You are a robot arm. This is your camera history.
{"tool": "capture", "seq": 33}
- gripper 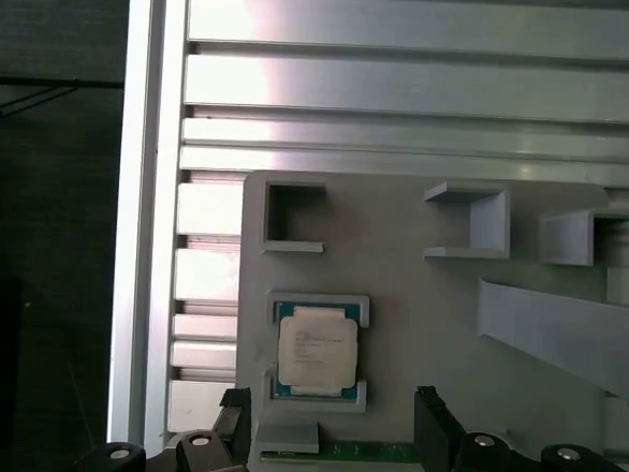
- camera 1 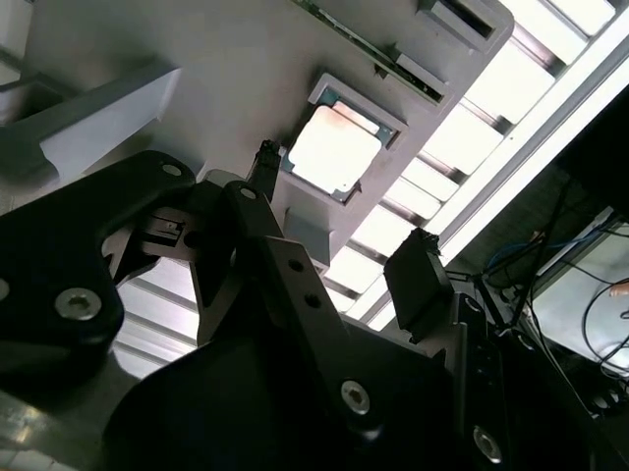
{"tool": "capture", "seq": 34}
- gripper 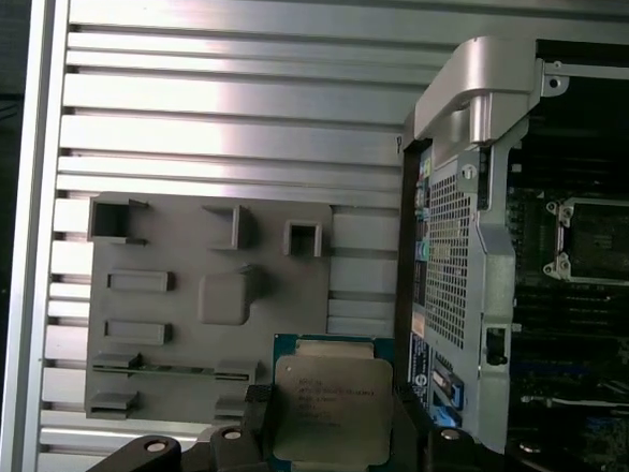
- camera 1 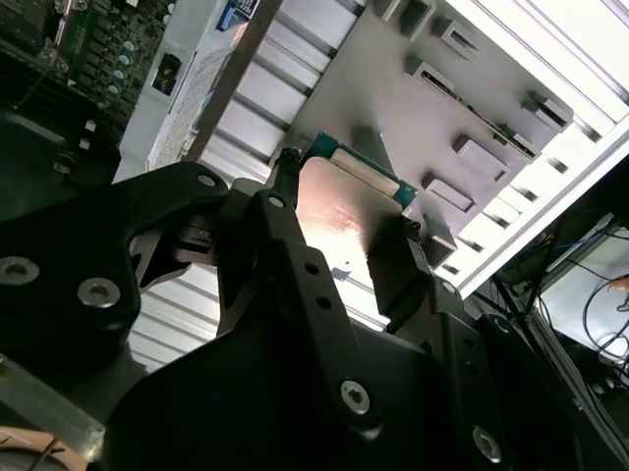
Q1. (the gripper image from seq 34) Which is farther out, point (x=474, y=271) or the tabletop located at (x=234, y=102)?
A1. The tabletop located at (x=234, y=102) is farther.

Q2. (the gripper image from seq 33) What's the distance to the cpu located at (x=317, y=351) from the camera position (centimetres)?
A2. Around 23.6 cm.

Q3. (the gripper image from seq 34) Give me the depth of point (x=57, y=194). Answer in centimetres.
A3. Roughly 39.9 cm.

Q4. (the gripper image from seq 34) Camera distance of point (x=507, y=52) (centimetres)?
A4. 23.0 cm, roughly.

